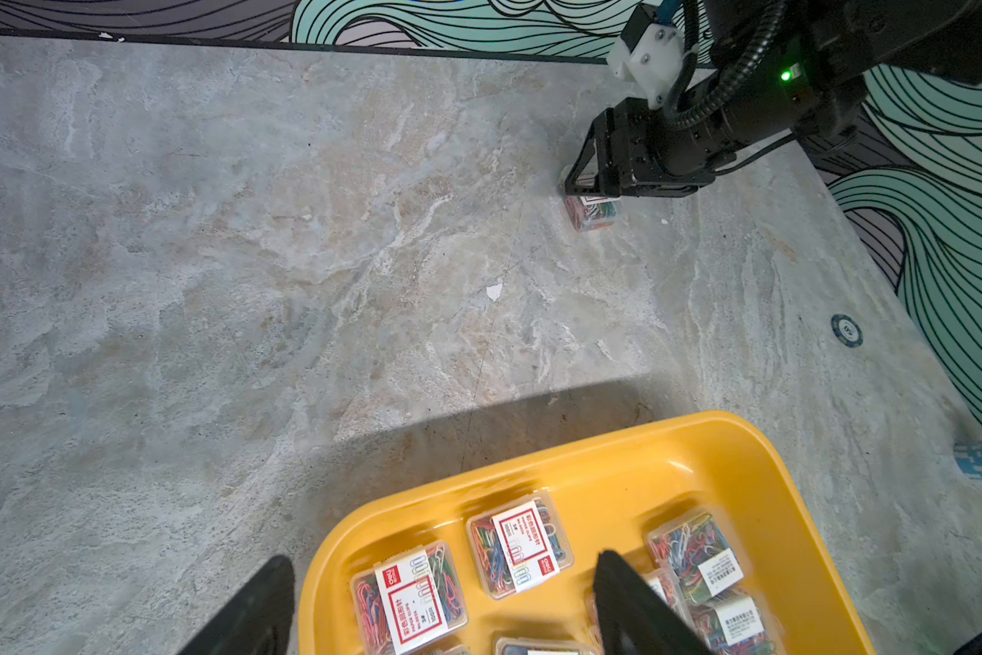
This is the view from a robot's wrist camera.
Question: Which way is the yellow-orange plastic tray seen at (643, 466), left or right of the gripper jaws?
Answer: Right

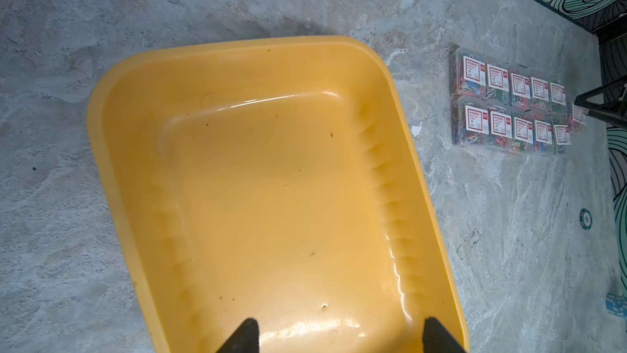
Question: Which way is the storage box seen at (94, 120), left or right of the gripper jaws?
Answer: Left

